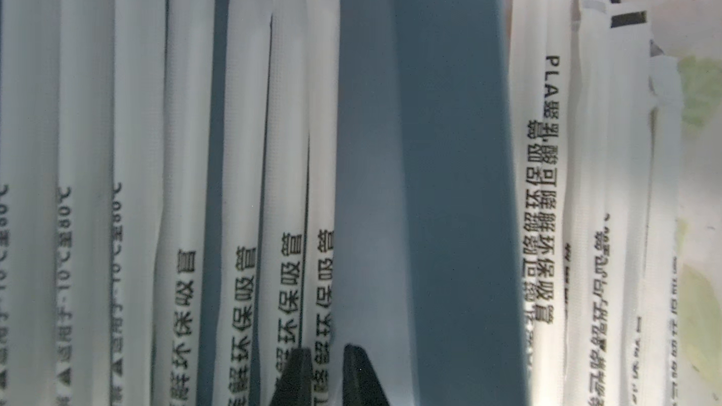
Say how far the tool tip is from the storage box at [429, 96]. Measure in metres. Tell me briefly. The storage box is 0.072 meters away.
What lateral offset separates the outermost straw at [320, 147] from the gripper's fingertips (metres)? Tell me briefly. I'd say 0.002 meters to the left.
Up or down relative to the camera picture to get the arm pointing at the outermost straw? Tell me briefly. The gripper should go up.
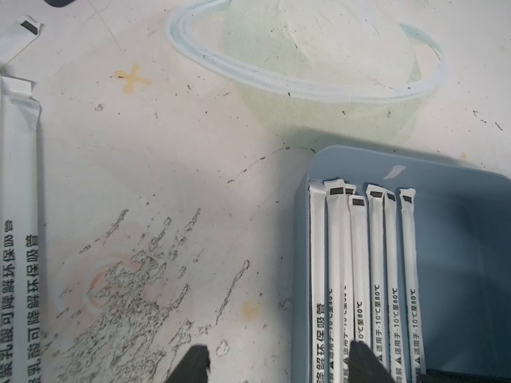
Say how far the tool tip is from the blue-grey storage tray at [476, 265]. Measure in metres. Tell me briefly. The blue-grey storage tray at [476, 265] is 0.223 meters away.
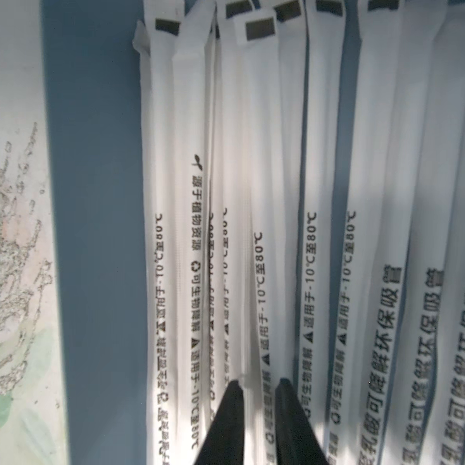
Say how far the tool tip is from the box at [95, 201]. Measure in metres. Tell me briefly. The box at [95, 201] is 0.083 meters away.
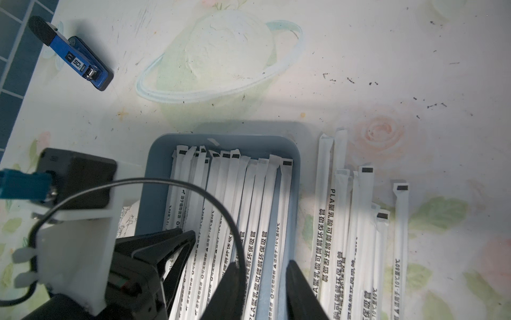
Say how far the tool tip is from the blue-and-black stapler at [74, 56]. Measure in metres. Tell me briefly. The blue-and-black stapler at [74, 56] is 0.424 meters away.
